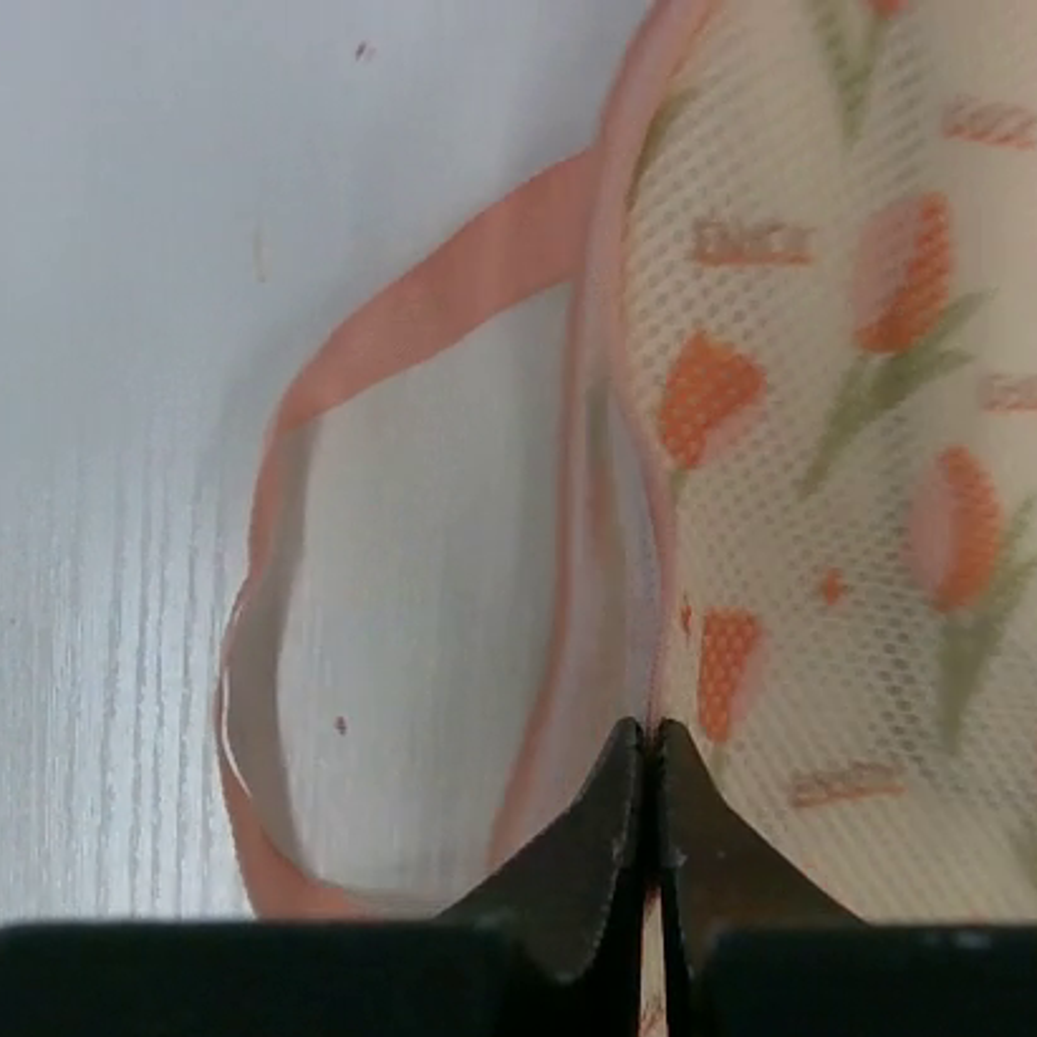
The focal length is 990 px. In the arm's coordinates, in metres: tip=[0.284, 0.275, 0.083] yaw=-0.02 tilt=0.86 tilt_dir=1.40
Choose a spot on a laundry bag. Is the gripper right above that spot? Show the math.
Laundry bag: at (995, 455)
Spot straight below the gripper: (605, 705)
Error right in the image ≈ 0.081 m
Error up in the image ≈ 0.052 m
Image right, in the arm's axes = (cos(yaw), sin(yaw)) = (cos(-0.02), sin(-0.02)) = (1.000, -0.020)
Image up, in the arm's axes = (-sin(yaw), cos(yaw)) = (0.020, 1.000)
Move = error right * image right + error up * image up = 0.081 * (1.000, -0.020) + 0.052 * (0.020, 1.000) = (0.082, 0.050) m
Goal = tip + move = (0.284, 0.275) + (0.082, 0.050) = (0.366, 0.325) m
Distance to move = sqrt(0.082^2 + 0.050^2) = 0.096 m
Lined up (within 0.02 m)? 0.096 >= 0.02, so no
